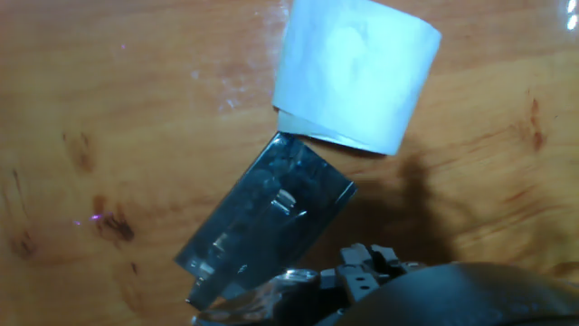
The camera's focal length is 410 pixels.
Operator: Does the camera see the point at (80, 303) at a greater distance than the point at (365, 94)? Answer yes or no.
Robot: yes
